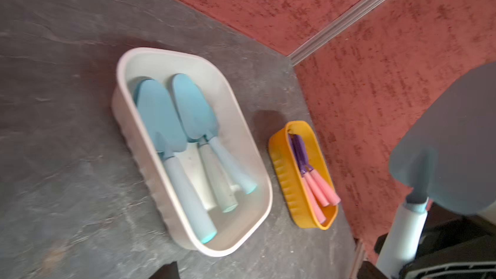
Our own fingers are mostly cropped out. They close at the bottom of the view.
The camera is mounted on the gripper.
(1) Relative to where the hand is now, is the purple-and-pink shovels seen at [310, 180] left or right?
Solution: right
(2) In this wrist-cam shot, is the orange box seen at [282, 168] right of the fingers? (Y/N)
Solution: Y
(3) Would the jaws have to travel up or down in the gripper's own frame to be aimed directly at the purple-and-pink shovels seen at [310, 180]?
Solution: down
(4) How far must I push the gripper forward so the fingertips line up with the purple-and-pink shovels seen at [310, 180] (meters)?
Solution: about 0.386m
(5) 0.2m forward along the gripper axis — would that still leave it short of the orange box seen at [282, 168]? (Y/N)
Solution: Y
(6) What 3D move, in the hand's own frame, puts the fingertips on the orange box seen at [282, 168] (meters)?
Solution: 0.037m right / 0.130m down / 0.327m forward
